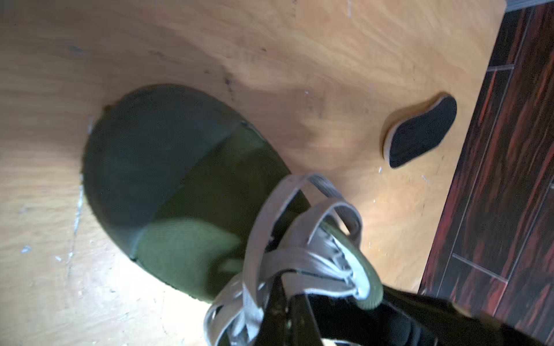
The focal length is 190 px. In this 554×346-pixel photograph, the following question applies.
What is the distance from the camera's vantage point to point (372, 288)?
4.29 inches

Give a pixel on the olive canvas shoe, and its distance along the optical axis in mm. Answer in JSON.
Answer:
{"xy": [180, 185], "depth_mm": 115}

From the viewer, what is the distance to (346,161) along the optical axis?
23.0 centimetres

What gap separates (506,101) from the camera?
44.1 centimetres

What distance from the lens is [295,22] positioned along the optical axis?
14.8cm

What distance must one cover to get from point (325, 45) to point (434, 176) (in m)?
0.387

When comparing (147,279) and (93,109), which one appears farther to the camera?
(147,279)

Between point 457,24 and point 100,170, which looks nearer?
point 100,170

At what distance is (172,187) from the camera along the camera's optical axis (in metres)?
0.114

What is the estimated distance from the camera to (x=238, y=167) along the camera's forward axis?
0.127m

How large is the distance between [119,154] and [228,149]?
2.21 inches

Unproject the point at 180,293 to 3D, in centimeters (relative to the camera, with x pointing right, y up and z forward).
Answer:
(-8.0, -8.8, 15.3)

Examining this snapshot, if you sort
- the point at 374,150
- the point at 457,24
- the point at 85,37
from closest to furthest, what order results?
the point at 85,37 < the point at 374,150 < the point at 457,24

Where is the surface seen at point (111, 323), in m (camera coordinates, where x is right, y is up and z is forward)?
(-0.115, -0.093, 0.130)

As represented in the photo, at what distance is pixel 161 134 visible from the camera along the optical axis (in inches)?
4.22

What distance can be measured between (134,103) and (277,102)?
94 mm

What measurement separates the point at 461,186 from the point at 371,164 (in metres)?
0.438

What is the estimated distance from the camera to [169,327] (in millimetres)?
154
